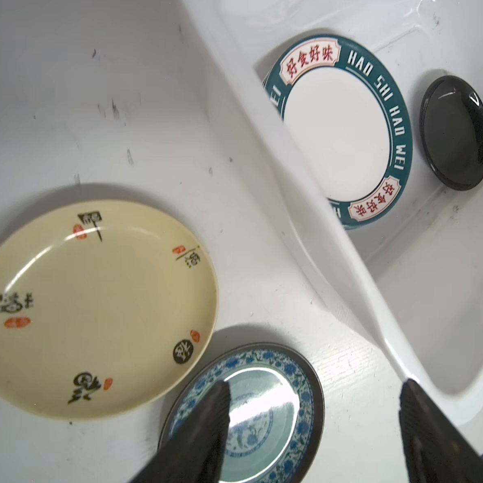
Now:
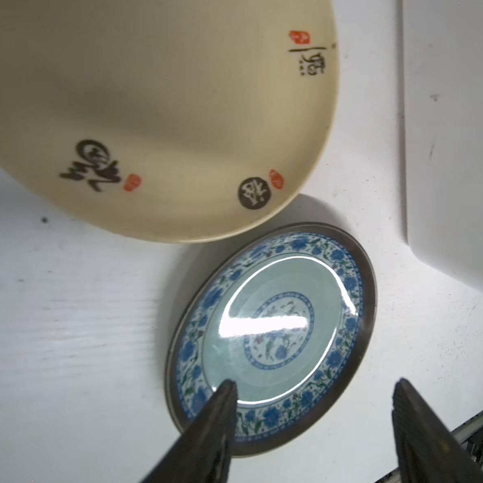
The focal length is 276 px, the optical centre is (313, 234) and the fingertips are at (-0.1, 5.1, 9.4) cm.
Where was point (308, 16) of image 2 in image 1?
[177, 238]
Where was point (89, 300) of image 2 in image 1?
[107, 455]
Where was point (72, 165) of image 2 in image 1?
[73, 392]
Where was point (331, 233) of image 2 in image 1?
[252, 347]
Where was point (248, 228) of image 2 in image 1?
[185, 374]
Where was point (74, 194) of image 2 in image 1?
[77, 409]
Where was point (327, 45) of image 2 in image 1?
[195, 247]
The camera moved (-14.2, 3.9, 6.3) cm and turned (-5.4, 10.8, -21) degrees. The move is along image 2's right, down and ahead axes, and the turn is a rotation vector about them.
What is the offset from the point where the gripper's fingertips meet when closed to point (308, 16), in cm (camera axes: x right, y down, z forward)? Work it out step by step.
In image 1: (177, 238)
Lens distortion: small
With the camera's turn undone = (177, 238) rotated by (5.4, -10.8, 21) degrees = (118, 145)
Parallax in x = 118 - 308 = -190 px
Pixels from centre = 118 - 313 = -195 px
Depth = (focal length × move right - pixels from centre × move ahead) / parallax = (276 × (-14.2) - (-195) × 6.3) / (-190) = (-3919.2 - (-1228.5)) / (-190) = -2690.7 / (-190) = 14.2 cm
Right of the camera ≈ -0.3 cm
Down from the camera ≈ -10.5 cm
From the fingertips = (right, down, depth) - fingertips = (-0.3, -10.5, 14.2) - (-0.1, 5.1, 9.4) = (-0.2, -15.6, 4.8) cm
Between the fingers? no
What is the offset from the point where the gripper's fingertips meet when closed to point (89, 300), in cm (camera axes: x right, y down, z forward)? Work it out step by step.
In image 1: (107, 455)
Lens distortion: small
With the camera's turn undone = (107, 455) rotated by (5.4, -10.8, 21) degrees = (-47, 348)
Parallax in x = -47 - 89 = -136 px
Pixels from centre = -47 - 313 = -360 px
Depth = (focal length × move right - pixels from centre × move ahead) / parallax = (276 × (-14.2) - (-360) × 6.3) / (-136) = (-3919.2 - (-2268)) / (-136) = -1651.2 / (-136) = 12.1 cm
Right of the camera ≈ -9.9 cm
Down from the camera ≈ 2.7 cm
From the fingertips = (right, down, depth) - fingertips = (-9.9, 2.7, 12.1) - (-0.1, 5.1, 9.4) = (-9.8, -2.4, 2.7) cm
Between the fingers? no
